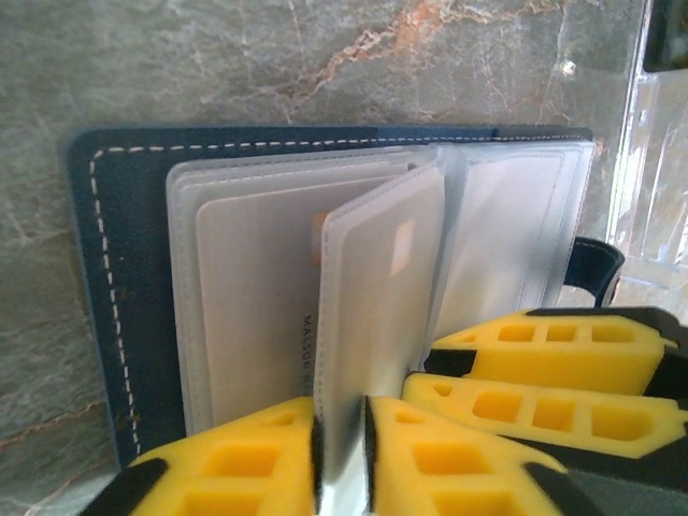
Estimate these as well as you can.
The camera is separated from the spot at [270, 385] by 91mm.
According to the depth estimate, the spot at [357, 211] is 88mm from the camera.
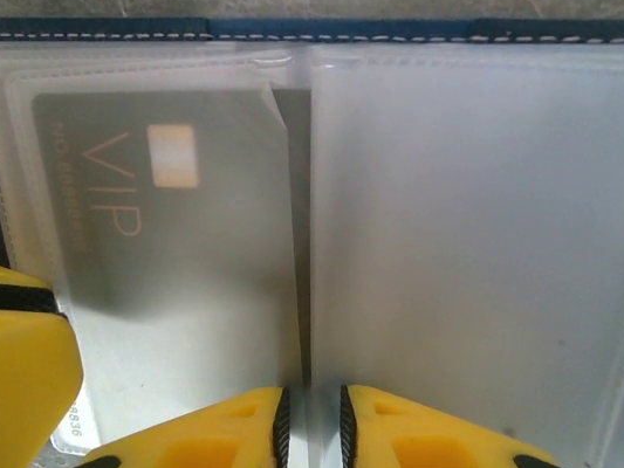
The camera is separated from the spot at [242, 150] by 83mm.
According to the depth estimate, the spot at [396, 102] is 76mm from the camera.
